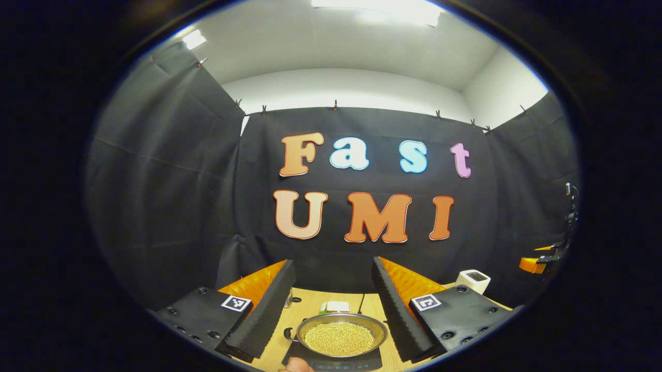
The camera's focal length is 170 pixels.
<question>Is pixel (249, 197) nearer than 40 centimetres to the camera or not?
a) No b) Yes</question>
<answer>a)</answer>
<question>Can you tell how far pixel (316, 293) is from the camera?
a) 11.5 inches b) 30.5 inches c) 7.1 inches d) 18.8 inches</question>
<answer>b)</answer>
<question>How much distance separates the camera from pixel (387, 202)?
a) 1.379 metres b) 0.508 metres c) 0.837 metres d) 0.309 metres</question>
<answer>c)</answer>
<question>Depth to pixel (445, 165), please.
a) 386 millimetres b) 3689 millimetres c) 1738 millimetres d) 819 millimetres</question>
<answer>d)</answer>
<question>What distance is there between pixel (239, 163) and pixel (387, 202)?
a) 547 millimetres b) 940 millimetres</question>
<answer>b)</answer>
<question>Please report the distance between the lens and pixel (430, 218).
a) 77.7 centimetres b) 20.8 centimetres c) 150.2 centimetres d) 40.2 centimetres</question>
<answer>a)</answer>
